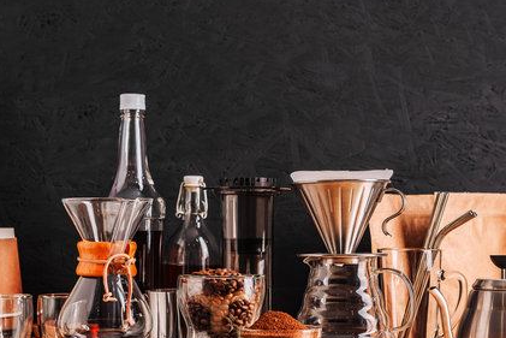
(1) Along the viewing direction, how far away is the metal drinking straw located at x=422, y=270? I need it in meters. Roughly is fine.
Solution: About 1.6 metres.
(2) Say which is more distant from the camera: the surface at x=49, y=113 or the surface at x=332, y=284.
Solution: I'd go with the surface at x=49, y=113.
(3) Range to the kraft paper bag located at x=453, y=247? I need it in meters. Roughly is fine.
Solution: It's roughly 1.7 metres from the lens.
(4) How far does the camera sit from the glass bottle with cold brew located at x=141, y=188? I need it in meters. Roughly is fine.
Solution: 1.7 metres from the camera.
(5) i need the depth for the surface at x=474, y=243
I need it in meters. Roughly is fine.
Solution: Maybe 1.7 metres.
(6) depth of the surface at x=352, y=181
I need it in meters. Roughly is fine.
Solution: Looks like 1.5 metres.
